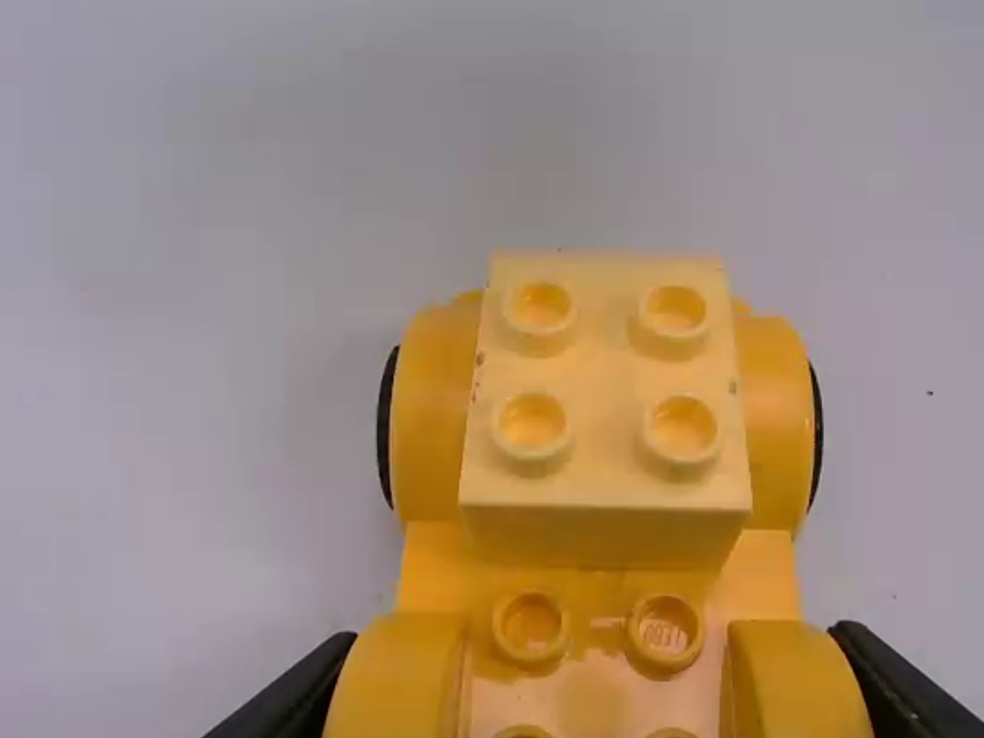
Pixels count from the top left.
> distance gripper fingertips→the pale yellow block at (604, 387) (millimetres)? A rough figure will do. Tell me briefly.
Estimated at 39mm.
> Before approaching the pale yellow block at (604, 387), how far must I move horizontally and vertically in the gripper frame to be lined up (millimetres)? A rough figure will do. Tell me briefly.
You'd move 1mm right and 38mm up.
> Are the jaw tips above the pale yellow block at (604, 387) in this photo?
No.
